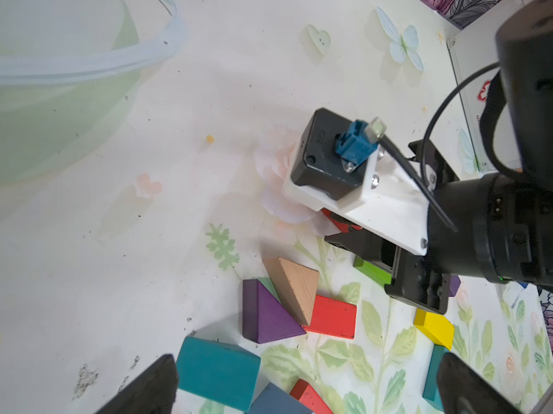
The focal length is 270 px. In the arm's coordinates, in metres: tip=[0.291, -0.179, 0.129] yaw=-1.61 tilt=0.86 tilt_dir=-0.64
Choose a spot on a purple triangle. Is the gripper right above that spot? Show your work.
Purple triangle: at (270, 323)
Spot straight below the gripper: (217, 324)
Error right in the image ≈ 0.030 m
Error up in the image ≈ 0.001 m
Image right, in the arm's axes = (cos(yaw), sin(yaw)) = (cos(-1.61), sin(-1.61)) = (-0.039, -0.999)
Image up, in the arm's axes = (-sin(yaw), cos(yaw)) = (0.999, -0.039)
Move = error right × image right + error up × image up = 0.030 × (-0.039, -0.999) + 0.001 × (0.999, -0.039) = (0.000, -0.030) m
New position = tip + move = (0.291, -0.179) + (0.000, -0.030) = (0.291, -0.209) m
Distance to move = √(0.000² + (-0.030)²) = 0.030 m
Lined up (within 0.02 m)? 0.030 ≥ 0.02, so no
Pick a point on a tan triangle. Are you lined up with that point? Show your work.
Tan triangle: at (296, 279)
Spot straight below the gripper: (217, 324)
Error right in the image ≈ 0.052 m
Error up in the image ≈ 0.030 m
Image right, in the arm's axes = (cos(yaw), sin(yaw)) = (cos(-1.61), sin(-1.61)) = (-0.039, -0.999)
Image up, in the arm's axes = (-sin(yaw), cos(yaw)) = (0.999, -0.039)
Move = error right × image right + error up × image up = 0.052 × (-0.039, -0.999) + 0.030 × (0.999, -0.039) = (0.028, -0.053) m
New position = tip + move = (0.291, -0.179) + (0.028, -0.053) = (0.319, -0.232) m
Distance to move = √(0.028² + (-0.053)²) = 0.060 m
Lined up (within 0.02 m)? 0.060 ≥ 0.02, so no
